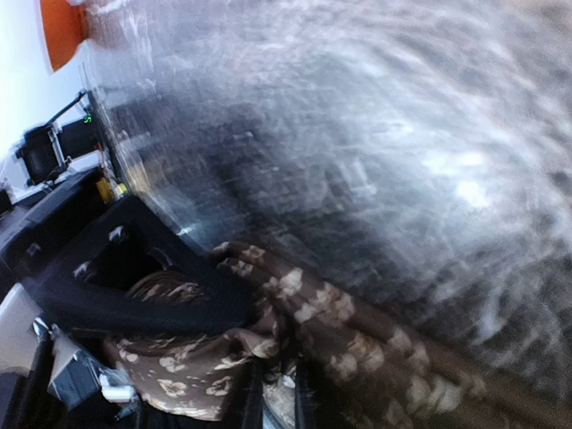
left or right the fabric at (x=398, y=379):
right
